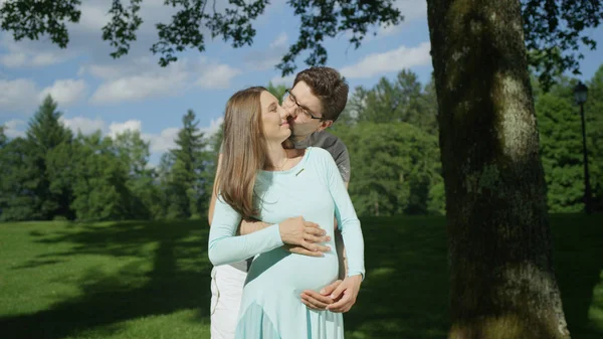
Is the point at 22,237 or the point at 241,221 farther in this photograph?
the point at 22,237

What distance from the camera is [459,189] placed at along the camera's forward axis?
5832 millimetres

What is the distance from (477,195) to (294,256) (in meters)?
3.25

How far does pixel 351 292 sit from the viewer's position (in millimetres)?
2891

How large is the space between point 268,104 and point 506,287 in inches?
139

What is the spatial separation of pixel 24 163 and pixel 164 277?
67770mm

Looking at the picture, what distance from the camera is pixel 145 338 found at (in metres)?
8.64

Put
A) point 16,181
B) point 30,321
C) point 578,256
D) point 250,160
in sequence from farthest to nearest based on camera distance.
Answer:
1. point 16,181
2. point 578,256
3. point 30,321
4. point 250,160

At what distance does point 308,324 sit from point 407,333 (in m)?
6.12

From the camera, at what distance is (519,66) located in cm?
589

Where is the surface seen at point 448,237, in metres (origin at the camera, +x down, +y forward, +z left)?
(0.65, 5.96, -1.39)

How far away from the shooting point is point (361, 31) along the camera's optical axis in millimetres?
15000

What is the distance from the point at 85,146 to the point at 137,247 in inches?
2402

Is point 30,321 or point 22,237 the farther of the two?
point 22,237

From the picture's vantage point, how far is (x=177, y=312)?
33.1 feet

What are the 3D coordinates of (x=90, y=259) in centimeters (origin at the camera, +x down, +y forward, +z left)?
(226, 1593, 533)

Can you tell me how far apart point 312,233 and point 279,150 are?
463 millimetres

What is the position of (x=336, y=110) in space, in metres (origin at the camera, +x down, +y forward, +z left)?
(-0.35, 3.76, -0.21)

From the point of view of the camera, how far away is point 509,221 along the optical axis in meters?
5.60

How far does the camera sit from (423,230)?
1902 cm

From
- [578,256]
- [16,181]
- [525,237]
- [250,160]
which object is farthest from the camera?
[16,181]

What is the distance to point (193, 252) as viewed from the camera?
1631 cm

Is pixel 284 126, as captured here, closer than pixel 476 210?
Yes
